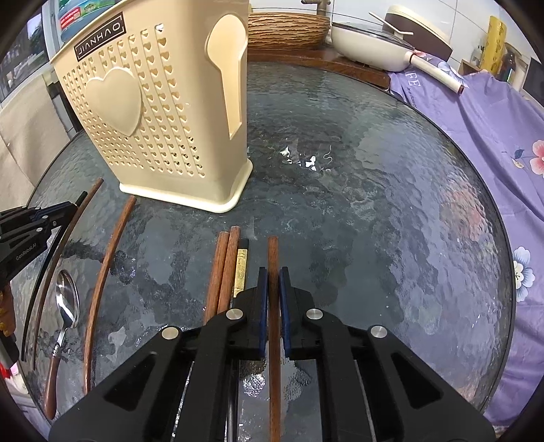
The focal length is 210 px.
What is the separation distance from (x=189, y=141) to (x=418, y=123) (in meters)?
0.37

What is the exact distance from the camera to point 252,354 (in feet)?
0.21

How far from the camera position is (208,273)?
0.13 meters

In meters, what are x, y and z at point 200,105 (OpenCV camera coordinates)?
(-0.034, -0.055, 0.086)

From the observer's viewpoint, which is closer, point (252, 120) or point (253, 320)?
point (253, 320)

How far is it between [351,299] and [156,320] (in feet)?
0.43

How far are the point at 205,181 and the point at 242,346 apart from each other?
0.11 m

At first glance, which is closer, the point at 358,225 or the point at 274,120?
the point at 358,225

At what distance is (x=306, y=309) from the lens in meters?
0.09

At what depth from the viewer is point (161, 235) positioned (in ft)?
0.49

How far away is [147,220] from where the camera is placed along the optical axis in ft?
0.52

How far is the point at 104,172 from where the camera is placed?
196mm

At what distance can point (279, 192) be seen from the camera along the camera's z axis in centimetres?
17.4

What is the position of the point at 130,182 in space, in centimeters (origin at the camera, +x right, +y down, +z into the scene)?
(-13.4, -3.6, 16.5)

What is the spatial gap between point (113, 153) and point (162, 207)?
0.07 metres

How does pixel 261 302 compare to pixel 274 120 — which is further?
pixel 274 120

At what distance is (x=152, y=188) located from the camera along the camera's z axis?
163mm

